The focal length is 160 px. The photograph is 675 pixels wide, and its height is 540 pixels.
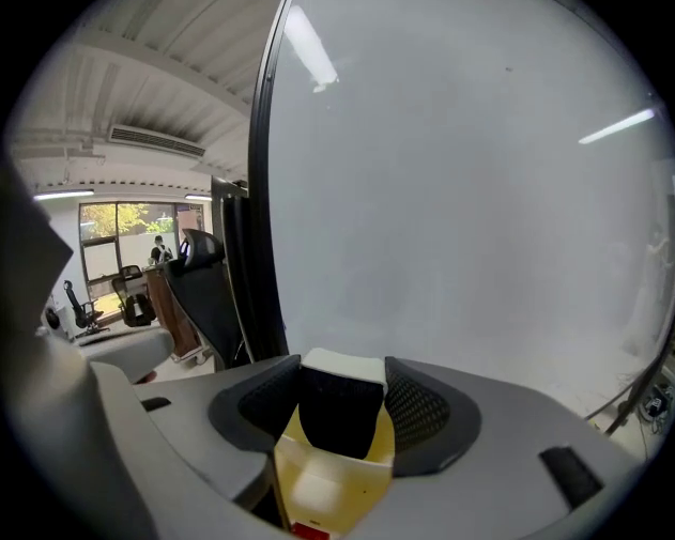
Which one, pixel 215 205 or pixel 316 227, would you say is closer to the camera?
pixel 316 227

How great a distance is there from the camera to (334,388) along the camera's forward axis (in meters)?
0.083

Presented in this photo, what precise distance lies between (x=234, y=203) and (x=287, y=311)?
0.321 feet

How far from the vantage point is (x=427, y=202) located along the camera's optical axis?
0.081 meters

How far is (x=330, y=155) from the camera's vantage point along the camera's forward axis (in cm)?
9.3

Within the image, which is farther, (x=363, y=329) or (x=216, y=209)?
(x=216, y=209)

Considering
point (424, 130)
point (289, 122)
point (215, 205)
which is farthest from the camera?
point (215, 205)

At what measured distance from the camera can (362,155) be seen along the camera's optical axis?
0.288 ft

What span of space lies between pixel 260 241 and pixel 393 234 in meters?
0.098

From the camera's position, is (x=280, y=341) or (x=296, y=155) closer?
(x=296, y=155)

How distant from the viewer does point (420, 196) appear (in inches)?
3.21

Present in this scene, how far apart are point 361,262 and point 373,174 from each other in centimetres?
5.4

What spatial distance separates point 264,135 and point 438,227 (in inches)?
5.76

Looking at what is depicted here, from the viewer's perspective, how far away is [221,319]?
63.2 cm

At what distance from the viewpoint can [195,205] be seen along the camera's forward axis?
293.9 cm

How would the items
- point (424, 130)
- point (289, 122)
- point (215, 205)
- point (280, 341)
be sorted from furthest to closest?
point (215, 205) → point (280, 341) → point (289, 122) → point (424, 130)

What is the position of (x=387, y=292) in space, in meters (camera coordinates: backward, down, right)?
(-0.104, 0.015, 0.033)

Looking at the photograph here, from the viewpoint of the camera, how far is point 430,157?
77 mm

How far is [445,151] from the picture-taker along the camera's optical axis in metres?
0.073

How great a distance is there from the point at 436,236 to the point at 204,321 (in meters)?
0.749

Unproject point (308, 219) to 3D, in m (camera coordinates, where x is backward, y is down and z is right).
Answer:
(-0.107, -0.034, -0.020)

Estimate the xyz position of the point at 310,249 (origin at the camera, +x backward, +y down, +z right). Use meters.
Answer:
(-0.111, -0.014, -0.019)

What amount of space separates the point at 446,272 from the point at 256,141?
0.560ft
